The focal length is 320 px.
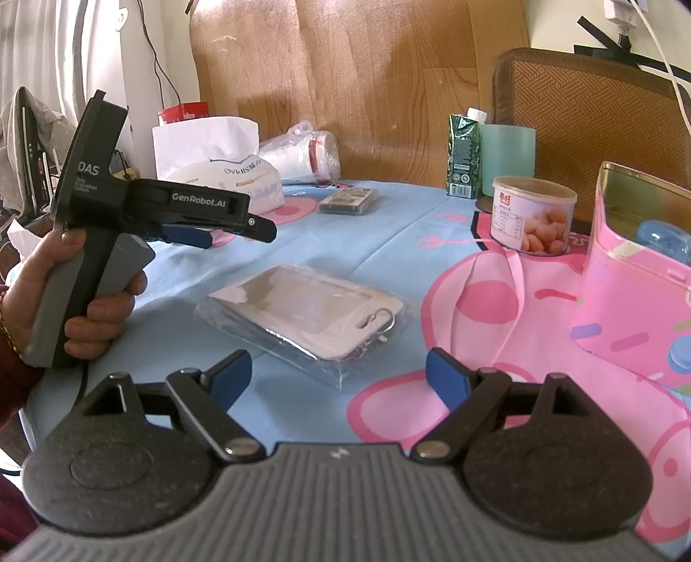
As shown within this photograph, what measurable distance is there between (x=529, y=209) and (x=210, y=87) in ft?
2.530

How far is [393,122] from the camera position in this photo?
50.4 cm

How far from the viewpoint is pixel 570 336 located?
15.1 cm

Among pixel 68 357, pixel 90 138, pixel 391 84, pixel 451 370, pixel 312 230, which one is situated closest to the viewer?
pixel 451 370

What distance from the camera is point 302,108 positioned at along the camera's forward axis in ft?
1.907

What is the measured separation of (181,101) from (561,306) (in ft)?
3.154

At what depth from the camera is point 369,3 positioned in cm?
39.5

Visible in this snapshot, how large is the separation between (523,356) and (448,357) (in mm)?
65

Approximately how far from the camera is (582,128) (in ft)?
1.044

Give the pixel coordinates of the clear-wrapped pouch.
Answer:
[309, 309]

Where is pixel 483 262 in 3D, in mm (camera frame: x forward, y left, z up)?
(228, -113, 12)

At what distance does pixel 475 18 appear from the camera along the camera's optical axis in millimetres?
329

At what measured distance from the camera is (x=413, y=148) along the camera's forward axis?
1.667 feet

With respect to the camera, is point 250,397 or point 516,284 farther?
point 516,284

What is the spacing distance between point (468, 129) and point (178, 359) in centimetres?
43.1

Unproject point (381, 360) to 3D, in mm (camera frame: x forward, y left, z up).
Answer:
(160, -23, -42)

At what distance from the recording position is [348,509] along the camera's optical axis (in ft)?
0.135

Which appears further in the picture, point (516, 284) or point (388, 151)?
point (388, 151)
